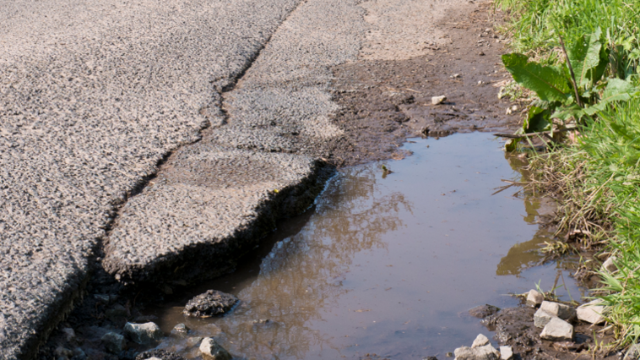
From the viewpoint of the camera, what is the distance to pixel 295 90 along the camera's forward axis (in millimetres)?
3799

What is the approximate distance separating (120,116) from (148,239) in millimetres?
1100

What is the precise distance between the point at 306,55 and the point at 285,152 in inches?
55.9

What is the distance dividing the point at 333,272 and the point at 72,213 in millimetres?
891

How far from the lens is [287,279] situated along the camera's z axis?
2417 mm

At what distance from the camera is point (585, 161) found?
2.80m

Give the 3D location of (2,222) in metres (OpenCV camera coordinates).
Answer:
(-1.01, 0.14, 2.32)

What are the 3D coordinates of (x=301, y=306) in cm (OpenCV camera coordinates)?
(-6, 40, 229)

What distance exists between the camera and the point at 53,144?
9.58 feet

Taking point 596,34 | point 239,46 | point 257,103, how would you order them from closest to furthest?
point 596,34, point 257,103, point 239,46

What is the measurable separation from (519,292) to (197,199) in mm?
1148

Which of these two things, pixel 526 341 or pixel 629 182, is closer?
pixel 526 341

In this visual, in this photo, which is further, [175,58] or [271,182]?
[175,58]

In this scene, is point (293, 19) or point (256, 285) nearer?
point (256, 285)

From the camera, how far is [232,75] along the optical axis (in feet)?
12.8

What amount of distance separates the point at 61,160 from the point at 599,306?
1.98 metres

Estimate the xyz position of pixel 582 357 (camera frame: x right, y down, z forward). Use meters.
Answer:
(0.72, 0.48, 1.98)

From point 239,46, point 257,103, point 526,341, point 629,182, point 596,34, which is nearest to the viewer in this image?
point 526,341

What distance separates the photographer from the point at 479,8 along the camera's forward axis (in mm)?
5634

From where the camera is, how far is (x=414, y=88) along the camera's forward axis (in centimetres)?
397

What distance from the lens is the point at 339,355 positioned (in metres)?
2.05

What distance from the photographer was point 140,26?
4683 mm

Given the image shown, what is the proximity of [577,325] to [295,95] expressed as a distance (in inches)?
78.6
